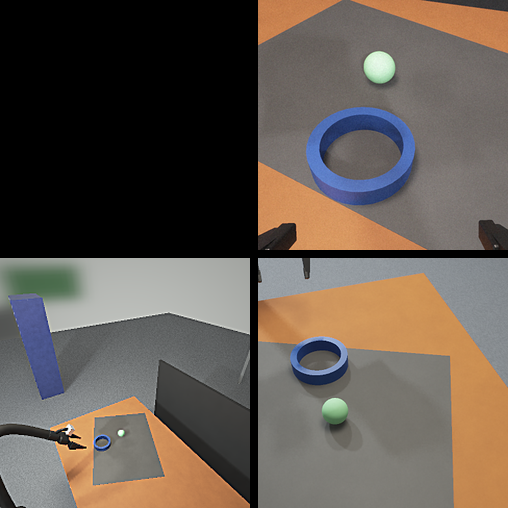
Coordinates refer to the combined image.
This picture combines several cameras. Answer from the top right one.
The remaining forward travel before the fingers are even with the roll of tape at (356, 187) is 10 cm.
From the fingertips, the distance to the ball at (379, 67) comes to 23 cm.
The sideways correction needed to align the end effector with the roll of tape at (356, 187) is 4 cm to the left.
